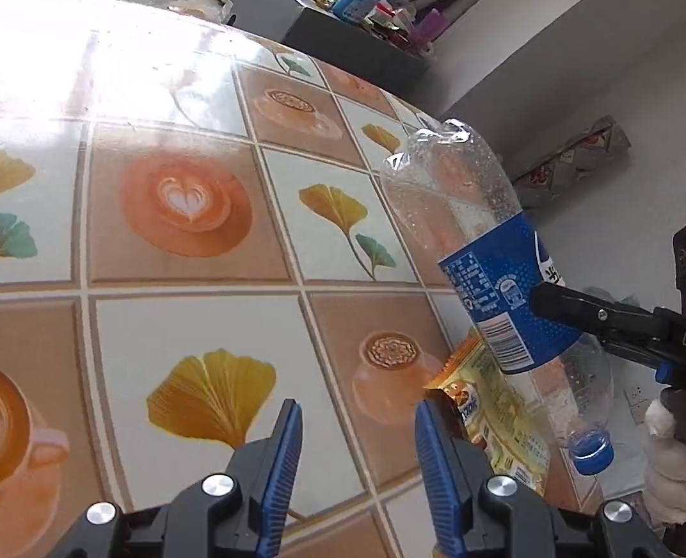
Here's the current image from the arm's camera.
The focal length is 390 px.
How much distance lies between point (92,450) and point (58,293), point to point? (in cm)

approximately 5.6 cm

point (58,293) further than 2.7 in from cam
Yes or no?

yes

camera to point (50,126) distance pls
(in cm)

approximately 14.2 cm

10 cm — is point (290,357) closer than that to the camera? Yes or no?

no

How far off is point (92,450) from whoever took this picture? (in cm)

approximately 9.6 cm

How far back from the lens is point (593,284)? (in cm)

approximately 137.3 cm

